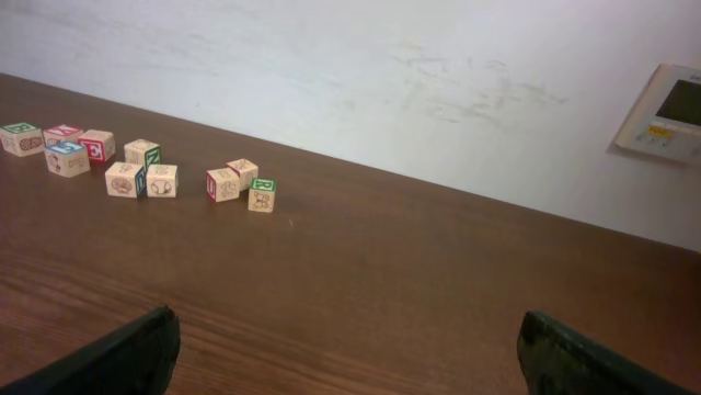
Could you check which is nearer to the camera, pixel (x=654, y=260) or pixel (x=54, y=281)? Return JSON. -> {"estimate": "pixel (x=54, y=281)"}
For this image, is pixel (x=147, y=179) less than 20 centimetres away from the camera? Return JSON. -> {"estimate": false}
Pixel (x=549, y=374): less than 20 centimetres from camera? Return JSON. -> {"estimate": true}
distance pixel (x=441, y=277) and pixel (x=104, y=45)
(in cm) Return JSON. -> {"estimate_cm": 66.8}
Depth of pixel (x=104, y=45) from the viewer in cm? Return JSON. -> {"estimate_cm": 61.0}
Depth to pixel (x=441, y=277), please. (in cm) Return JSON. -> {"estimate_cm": 40.7}
